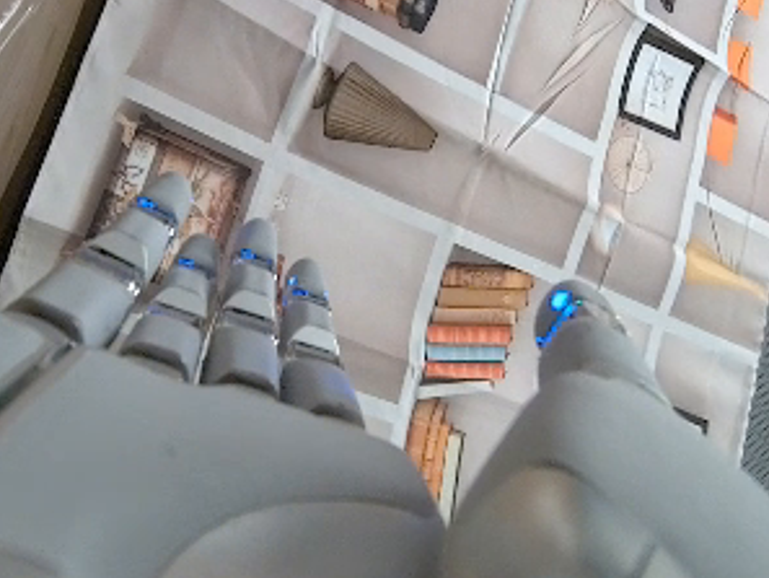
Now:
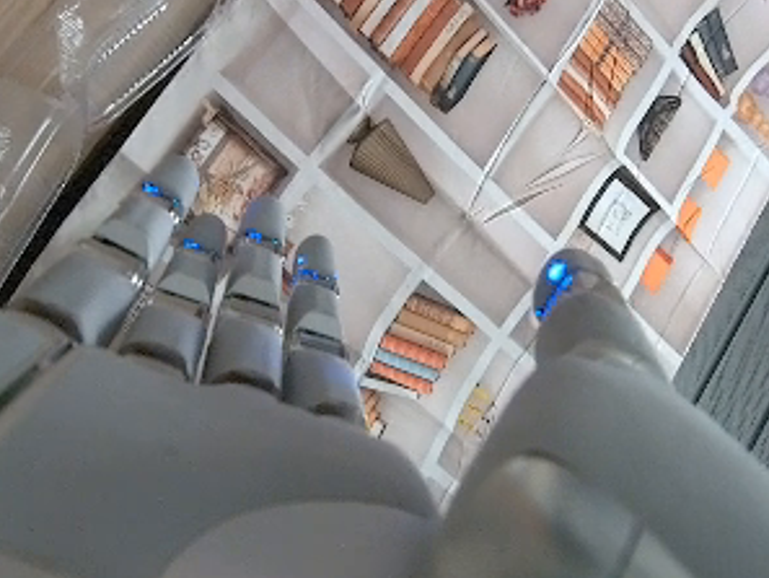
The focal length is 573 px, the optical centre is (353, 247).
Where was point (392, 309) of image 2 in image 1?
[428, 291]
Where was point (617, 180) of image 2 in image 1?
[646, 44]
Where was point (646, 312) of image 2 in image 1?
[725, 190]
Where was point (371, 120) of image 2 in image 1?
[333, 71]
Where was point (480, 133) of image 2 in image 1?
[469, 43]
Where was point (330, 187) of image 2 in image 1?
[308, 171]
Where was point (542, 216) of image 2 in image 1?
[572, 117]
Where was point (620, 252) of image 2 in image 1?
[674, 129]
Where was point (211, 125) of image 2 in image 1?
[135, 144]
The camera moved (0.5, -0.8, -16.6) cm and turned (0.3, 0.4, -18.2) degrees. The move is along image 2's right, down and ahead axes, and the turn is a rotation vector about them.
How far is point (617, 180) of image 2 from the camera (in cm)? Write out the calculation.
Same point in image 1: (646, 44)
Lens distortion: small, but non-square pixels can throw off triangulation
Estimated depth ~ 87.3 cm
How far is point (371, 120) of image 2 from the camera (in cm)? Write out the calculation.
Same point in image 1: (333, 71)
Lens distortion: small, but non-square pixels can throw off triangulation
Estimated depth ~ 74.7 cm
